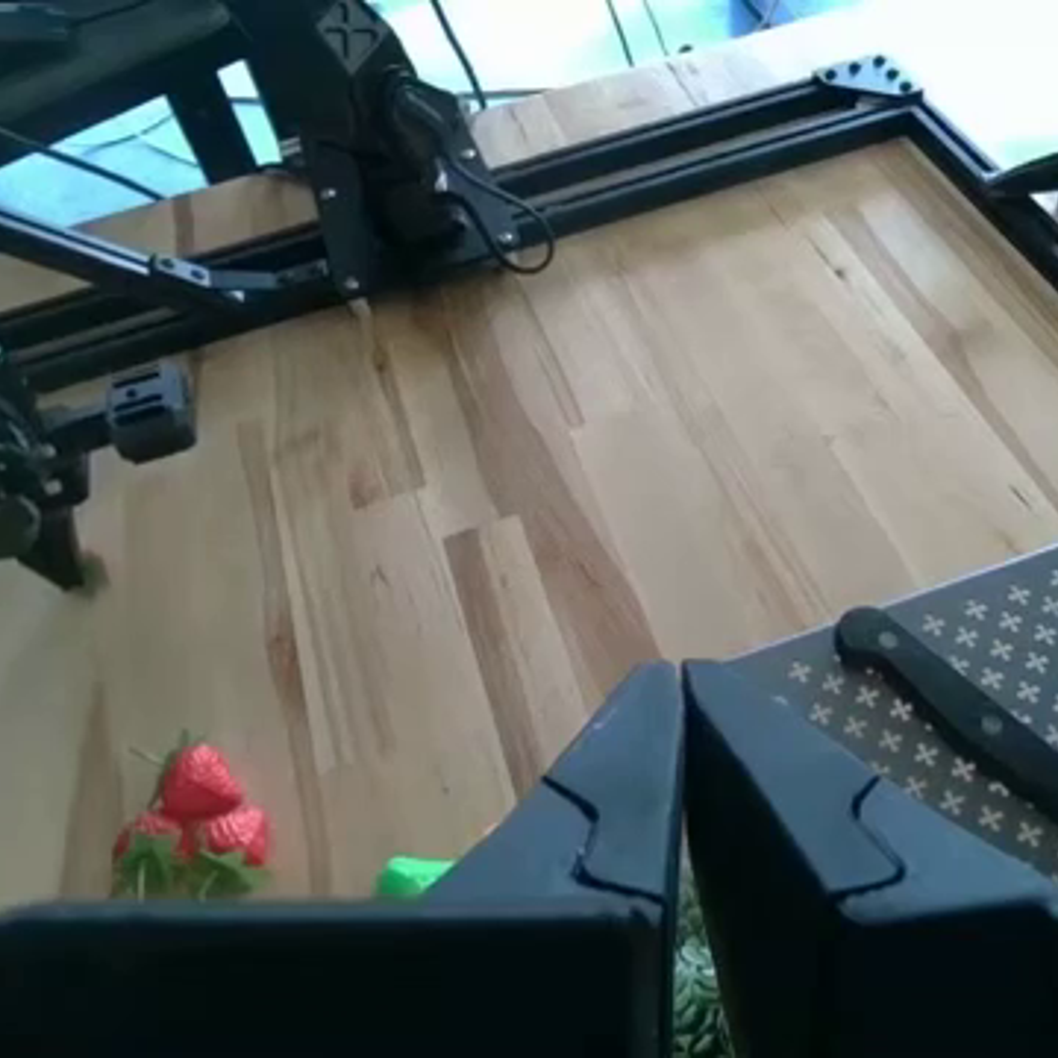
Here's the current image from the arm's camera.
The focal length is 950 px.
Is the 2 cm finger gap too small to fit the strawberry at pixel (201, 792)? -> yes
Tell me: right or left, which way does the strawberry at pixel (201, 792) have to move to be centred across the width of the photo? -> right
